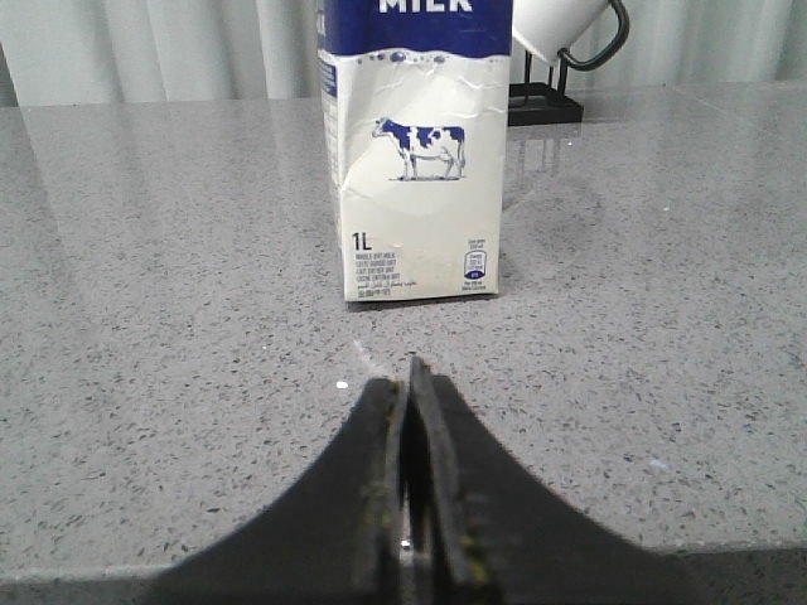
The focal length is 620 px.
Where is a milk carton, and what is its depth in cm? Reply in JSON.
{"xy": [416, 69], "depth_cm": 24.4}
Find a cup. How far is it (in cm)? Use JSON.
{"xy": [547, 25], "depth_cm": 52.2}
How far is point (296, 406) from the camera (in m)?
0.229
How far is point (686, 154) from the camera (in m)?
0.490
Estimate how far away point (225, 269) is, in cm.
33.2
